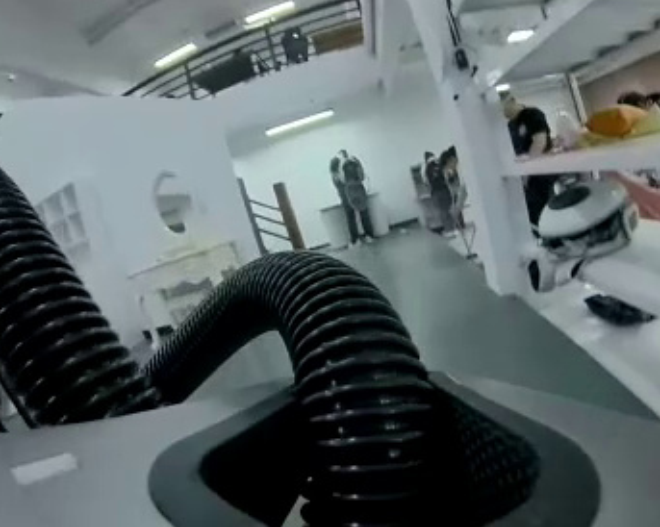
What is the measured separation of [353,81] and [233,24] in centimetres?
421.3

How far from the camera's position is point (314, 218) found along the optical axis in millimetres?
5176

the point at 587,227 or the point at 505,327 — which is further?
the point at 505,327

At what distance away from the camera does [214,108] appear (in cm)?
254.9

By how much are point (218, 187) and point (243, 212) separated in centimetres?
34.1

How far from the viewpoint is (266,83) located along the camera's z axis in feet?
12.134

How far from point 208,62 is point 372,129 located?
2970 millimetres

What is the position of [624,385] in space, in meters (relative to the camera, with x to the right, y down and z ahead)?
(0.899, 0.421, 0.617)

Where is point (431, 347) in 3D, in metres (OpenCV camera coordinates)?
(0.486, 0.416, 1.344)

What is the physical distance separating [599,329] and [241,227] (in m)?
2.732

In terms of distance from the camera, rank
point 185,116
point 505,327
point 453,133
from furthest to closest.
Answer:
point 185,116 > point 453,133 > point 505,327

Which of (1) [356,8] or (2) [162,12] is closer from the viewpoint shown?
(1) [356,8]

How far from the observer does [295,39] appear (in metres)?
3.840

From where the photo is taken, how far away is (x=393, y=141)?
15.490 ft

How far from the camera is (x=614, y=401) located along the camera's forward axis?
0.599m

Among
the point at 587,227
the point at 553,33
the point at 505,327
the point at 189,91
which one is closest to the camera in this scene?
the point at 553,33

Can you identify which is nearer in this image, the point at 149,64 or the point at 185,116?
the point at 185,116

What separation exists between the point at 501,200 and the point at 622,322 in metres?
0.848

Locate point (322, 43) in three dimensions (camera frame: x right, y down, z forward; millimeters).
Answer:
(-204, -3271, 3654)

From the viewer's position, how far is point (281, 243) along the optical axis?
4345 millimetres

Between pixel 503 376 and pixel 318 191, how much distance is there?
4.532 m

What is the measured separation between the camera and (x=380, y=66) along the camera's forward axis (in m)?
3.479

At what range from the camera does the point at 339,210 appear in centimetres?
469.5
